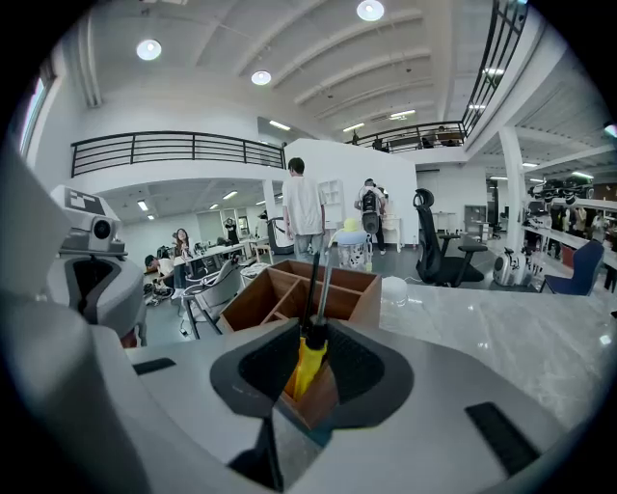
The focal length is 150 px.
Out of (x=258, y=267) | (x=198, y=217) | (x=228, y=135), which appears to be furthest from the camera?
(x=198, y=217)

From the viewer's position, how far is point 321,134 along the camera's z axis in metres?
5.145

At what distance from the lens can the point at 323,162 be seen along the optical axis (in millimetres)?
3817

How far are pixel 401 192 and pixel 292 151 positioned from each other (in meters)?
3.559

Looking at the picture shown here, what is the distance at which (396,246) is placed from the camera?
334.4 cm

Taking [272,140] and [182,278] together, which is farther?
[272,140]

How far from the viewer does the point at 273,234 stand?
3.851 m

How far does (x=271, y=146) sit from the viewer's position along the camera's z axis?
4136mm

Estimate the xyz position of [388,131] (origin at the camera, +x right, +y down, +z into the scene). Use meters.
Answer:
(2.582, -3.944, 3.758)

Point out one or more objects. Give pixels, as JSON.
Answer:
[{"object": "yellow-handled screwdriver", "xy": [307, 361]}]

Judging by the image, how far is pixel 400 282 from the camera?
0.296m

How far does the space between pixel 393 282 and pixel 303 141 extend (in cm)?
506.4

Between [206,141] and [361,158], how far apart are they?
3.927 m

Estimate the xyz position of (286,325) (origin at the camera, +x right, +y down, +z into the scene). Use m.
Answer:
(-0.018, 0.054, 0.095)

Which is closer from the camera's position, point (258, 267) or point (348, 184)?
point (258, 267)

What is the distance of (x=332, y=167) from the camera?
373.0 cm

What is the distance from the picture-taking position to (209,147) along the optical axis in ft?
9.040

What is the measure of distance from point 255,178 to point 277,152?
1370mm
